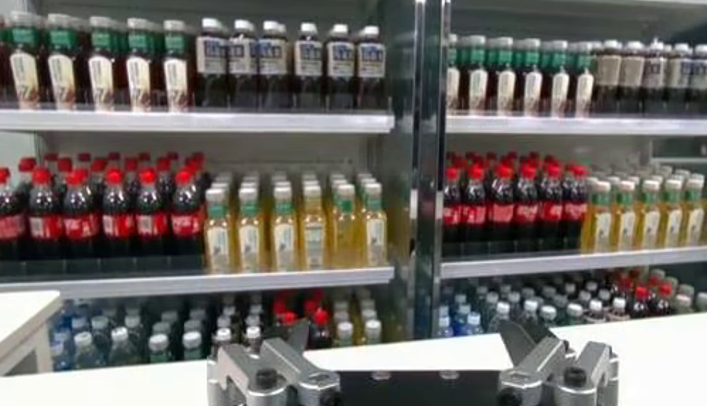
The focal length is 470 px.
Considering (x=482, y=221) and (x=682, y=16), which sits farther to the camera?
(x=682, y=16)

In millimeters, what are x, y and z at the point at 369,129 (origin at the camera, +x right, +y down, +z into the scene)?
(38, -168, 1079)

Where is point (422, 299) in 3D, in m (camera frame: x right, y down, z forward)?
(0.159, 0.219, 1.051)

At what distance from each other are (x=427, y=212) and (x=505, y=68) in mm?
418

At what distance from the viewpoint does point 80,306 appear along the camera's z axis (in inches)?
48.26

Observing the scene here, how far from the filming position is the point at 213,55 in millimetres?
1014

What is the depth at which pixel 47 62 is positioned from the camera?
0.990m

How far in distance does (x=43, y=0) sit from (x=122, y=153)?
1.361 feet

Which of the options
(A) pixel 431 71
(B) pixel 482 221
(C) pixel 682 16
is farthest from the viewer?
(C) pixel 682 16

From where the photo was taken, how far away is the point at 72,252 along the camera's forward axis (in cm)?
102.4

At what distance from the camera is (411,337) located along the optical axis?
41.38 inches

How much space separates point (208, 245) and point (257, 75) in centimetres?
39.2

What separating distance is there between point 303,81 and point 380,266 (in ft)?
1.515

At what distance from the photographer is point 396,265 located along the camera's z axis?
3.606ft

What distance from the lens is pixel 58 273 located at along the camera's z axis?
102.3 centimetres

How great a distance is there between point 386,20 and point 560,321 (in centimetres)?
91.0

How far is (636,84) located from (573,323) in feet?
2.145

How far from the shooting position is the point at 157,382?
0.520 metres

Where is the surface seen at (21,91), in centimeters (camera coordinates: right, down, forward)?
(-66.6, -22.5, 97.5)

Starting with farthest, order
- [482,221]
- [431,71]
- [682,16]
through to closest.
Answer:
[682,16] > [482,221] > [431,71]

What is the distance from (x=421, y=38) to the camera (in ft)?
3.101

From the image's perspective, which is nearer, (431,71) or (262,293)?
(431,71)

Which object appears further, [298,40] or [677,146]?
[677,146]
